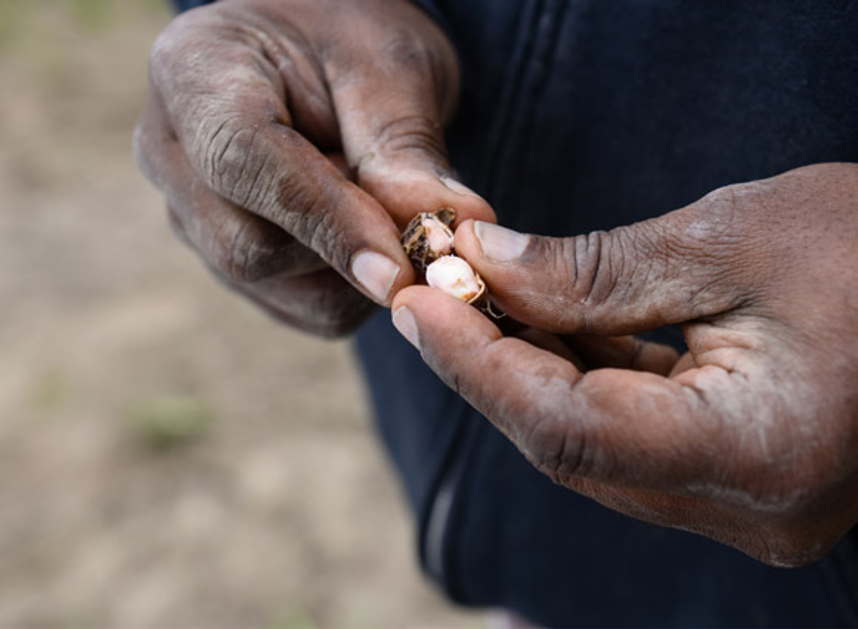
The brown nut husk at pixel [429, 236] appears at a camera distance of 267 mm.
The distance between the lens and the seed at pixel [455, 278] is 260 mm.
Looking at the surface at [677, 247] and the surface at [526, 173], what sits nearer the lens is the surface at [677, 247].
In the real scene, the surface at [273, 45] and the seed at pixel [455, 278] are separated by 75 mm, point to point.
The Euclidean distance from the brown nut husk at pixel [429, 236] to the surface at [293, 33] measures 64 mm.
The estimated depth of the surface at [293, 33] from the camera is 293 mm.
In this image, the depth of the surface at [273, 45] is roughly 290 mm.
